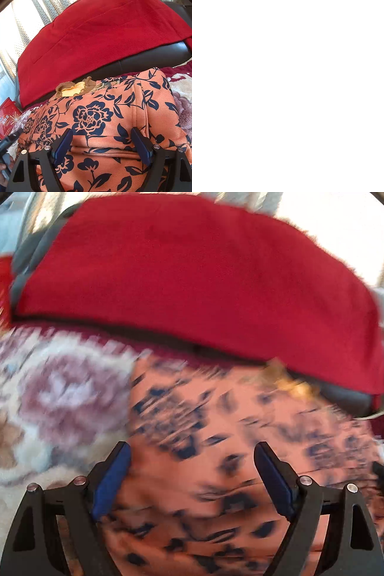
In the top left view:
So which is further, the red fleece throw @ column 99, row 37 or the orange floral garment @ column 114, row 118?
The red fleece throw.

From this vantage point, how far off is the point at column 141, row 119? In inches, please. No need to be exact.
~4 inches.

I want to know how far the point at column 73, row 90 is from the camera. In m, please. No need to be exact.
~0.28 metres.

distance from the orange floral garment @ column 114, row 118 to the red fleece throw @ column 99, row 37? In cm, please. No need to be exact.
~34 centimetres.

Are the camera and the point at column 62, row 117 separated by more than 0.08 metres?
Yes.

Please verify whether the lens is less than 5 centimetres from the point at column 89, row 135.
No.

